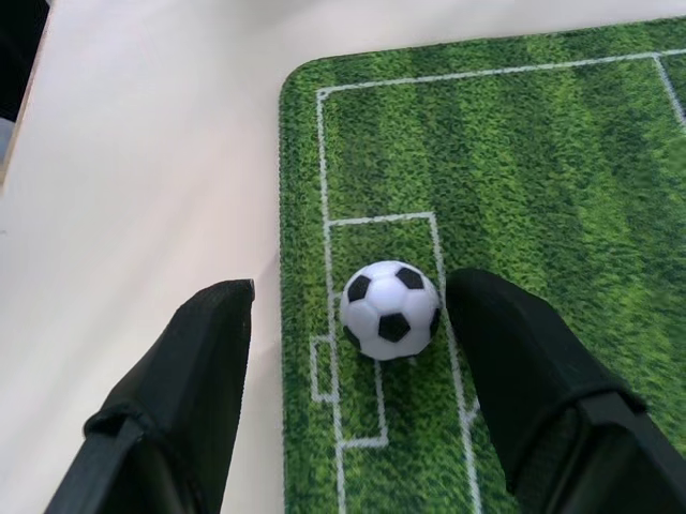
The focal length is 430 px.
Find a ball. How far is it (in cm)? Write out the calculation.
Position in the image: (389, 310)
Endpoints: (341, 318), (438, 301)
Size in the image = sqrt((438 - 341)**2 + (318 - 301)**2) = 98 px
Actual size ~ 2.1 cm
Depth = focal length * actual size / size in the image = 430 * 2.1 / 98 = 9.2 cm
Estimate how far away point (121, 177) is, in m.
0.132
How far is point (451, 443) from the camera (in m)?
0.096
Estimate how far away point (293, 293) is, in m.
0.112
